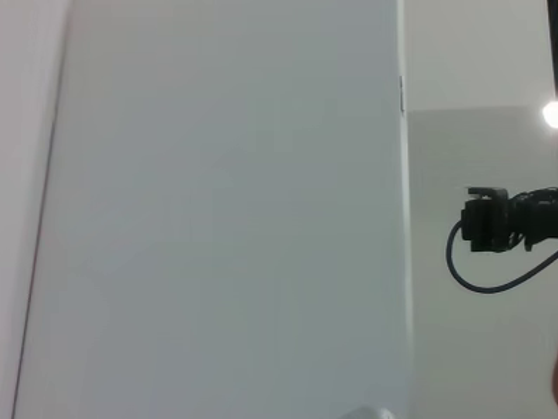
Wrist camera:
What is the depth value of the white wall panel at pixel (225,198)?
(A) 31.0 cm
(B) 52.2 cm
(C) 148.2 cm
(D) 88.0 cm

(D)

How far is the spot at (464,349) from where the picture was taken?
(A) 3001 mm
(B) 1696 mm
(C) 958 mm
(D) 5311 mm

(B)

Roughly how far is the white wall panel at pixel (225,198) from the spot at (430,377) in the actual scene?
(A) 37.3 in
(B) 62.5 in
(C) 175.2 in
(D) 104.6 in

(A)

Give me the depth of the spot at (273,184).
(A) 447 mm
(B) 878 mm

(B)

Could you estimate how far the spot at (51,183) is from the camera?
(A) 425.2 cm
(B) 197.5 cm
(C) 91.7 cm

(C)

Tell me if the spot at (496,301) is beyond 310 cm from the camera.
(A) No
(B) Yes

(A)

